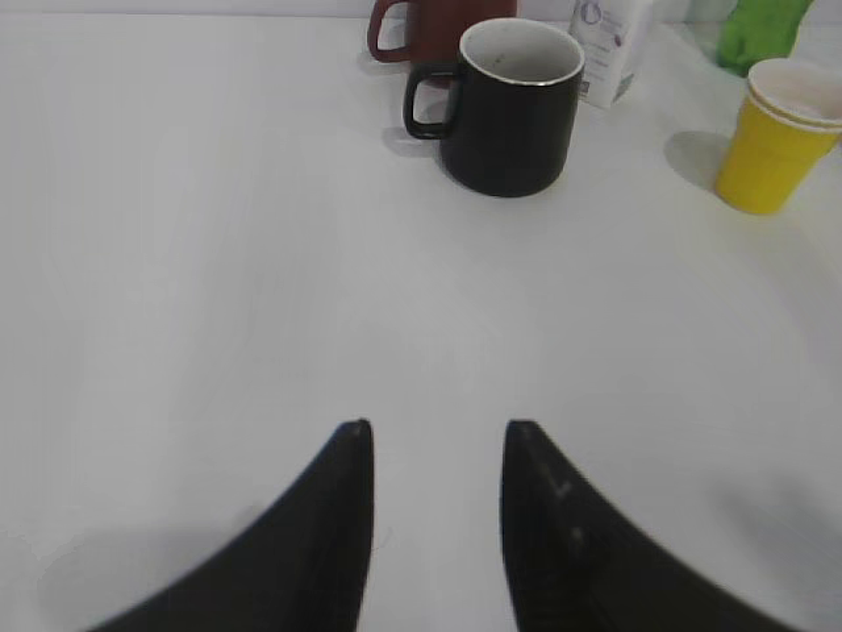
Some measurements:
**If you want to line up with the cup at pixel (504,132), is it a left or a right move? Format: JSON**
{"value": "right"}

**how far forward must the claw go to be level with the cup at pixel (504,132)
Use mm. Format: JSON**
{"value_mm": 319}

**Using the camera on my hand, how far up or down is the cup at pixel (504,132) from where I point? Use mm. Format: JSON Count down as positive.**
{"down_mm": -23}

